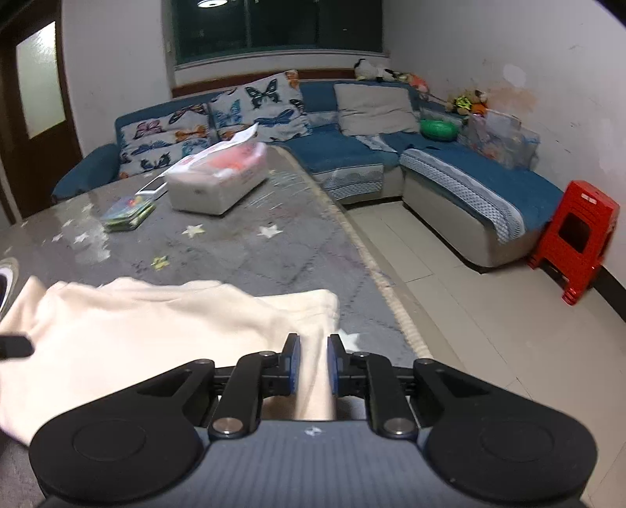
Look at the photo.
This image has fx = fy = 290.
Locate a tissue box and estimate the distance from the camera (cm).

column 215, row 183, 29.9 centimeters

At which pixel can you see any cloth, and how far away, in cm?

column 156, row 312, 18.2 centimeters

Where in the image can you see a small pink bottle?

Small pink bottle not found

